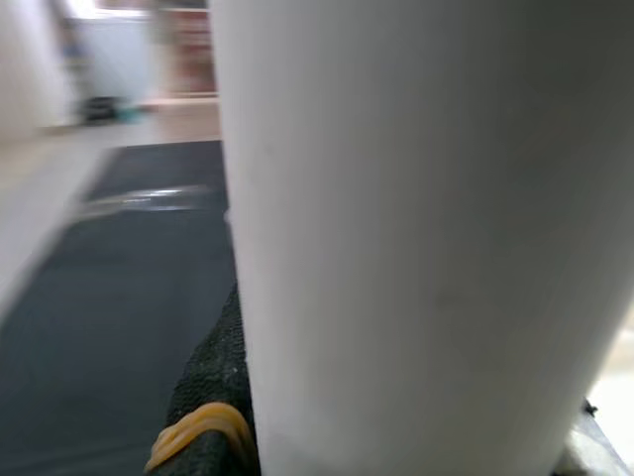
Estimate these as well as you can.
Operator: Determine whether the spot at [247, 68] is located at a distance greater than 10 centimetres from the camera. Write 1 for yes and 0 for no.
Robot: 0
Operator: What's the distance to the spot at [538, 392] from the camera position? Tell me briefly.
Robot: The spot at [538, 392] has a depth from the camera of 5.3 centimetres.
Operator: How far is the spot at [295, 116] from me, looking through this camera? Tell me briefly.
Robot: The z-distance from the camera to the spot at [295, 116] is 4.3 centimetres.
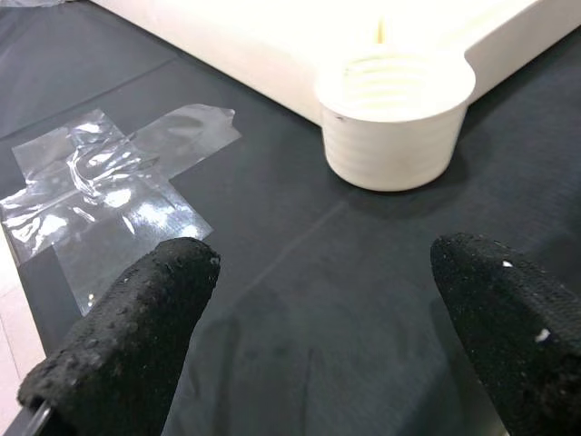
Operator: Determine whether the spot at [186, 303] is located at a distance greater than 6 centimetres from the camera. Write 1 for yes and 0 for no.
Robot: 1
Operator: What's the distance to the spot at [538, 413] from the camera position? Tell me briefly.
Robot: The spot at [538, 413] has a depth from the camera of 6.3 centimetres.
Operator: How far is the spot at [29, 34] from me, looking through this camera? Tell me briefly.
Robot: The z-distance from the camera to the spot at [29, 34] is 41.4 centimetres.
